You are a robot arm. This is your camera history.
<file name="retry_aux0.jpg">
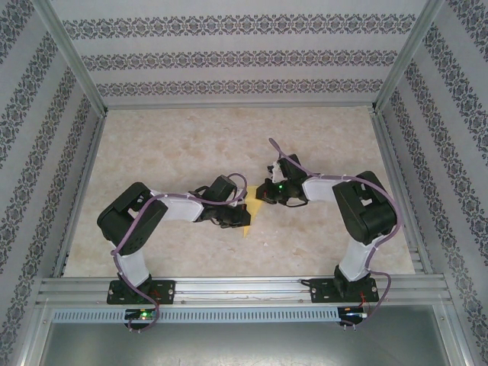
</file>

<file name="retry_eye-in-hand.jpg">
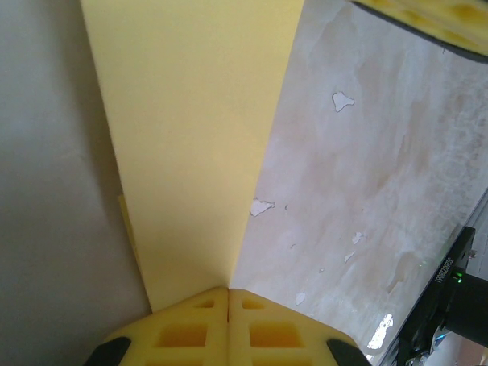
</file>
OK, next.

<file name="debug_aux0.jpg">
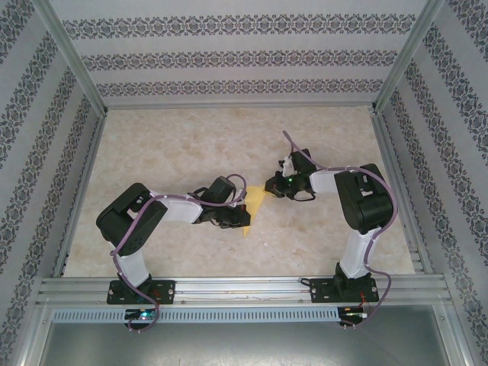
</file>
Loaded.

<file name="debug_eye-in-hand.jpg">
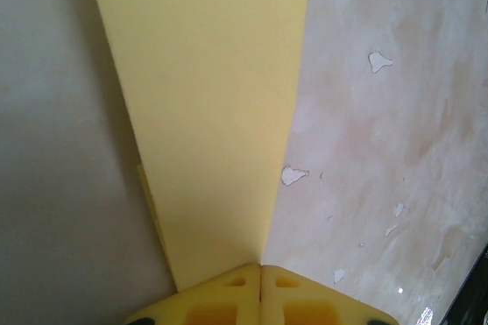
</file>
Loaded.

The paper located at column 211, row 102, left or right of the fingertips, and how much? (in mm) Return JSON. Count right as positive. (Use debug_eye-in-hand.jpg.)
{"right_mm": -10}

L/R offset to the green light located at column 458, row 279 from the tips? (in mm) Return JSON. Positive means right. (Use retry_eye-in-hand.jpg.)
{"right_mm": 237}

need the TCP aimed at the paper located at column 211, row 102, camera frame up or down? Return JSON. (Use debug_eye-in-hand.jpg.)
{"estimate": "up"}

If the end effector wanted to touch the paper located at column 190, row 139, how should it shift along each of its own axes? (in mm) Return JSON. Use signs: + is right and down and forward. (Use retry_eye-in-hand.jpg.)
{"right_mm": -8, "down_mm": -51, "forward_mm": -3}

